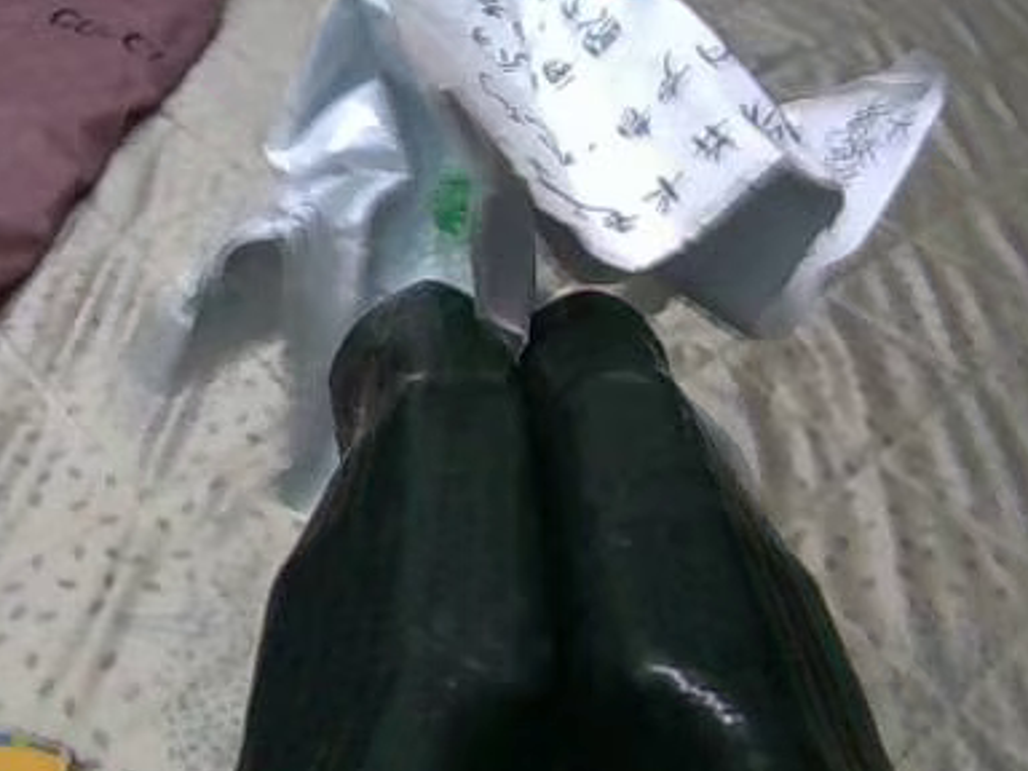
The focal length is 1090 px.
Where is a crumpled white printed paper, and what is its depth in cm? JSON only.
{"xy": [633, 148], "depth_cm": 11.0}
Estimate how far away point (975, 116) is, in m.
0.82
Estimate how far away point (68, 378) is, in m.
0.56
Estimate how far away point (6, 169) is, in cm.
65.5
